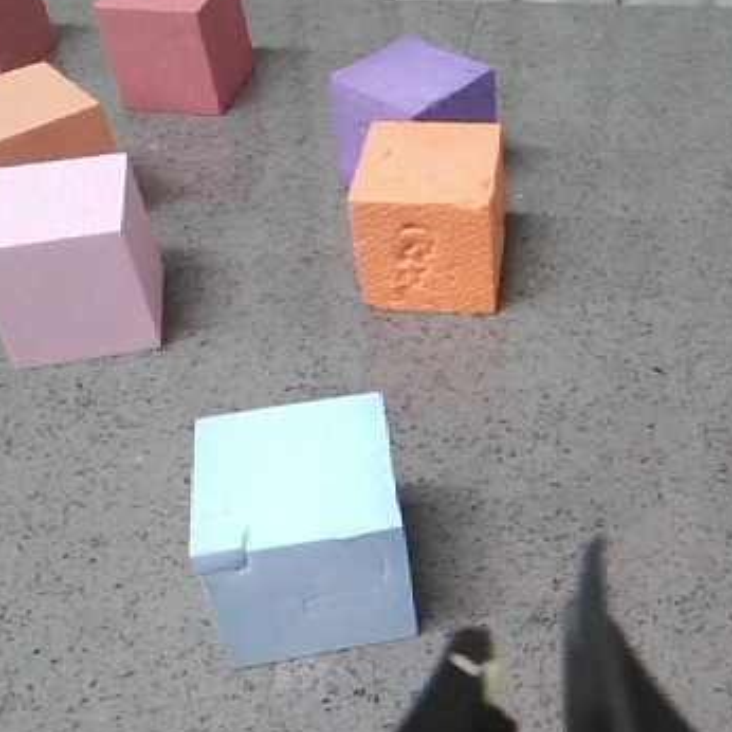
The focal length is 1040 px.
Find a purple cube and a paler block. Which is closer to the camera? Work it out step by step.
Purple cube: at (411, 79), depth ≈ 49.9 cm
Paler block: at (299, 555), depth ≈ 30.8 cm
Comparison: 30.8 < 49.9
Closer: paler block
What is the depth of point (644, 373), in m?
0.439
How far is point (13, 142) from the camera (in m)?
0.467
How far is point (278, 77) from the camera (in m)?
0.630
